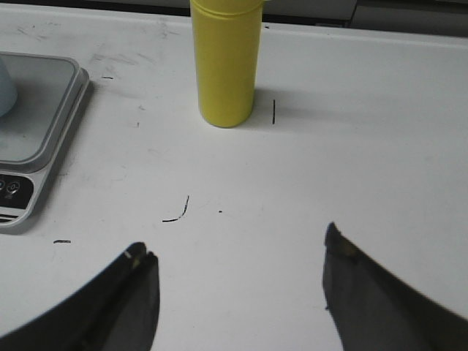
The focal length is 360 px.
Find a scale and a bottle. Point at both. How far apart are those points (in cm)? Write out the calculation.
Scale: pixel (51, 84), depth ≈ 38.8 cm
Bottle: pixel (227, 25), depth ≈ 28.6 cm
Offset across the image ≈ 19.0 cm
Depth offset = 38.8 − 28.6 = 10.2 cm
Distance = √(offset across the image² + depth offset²) = √(19.0² + 10.2²) = 21.6 cm
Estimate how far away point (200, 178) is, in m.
0.38
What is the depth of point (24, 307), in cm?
30.2
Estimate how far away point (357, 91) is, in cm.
45.0
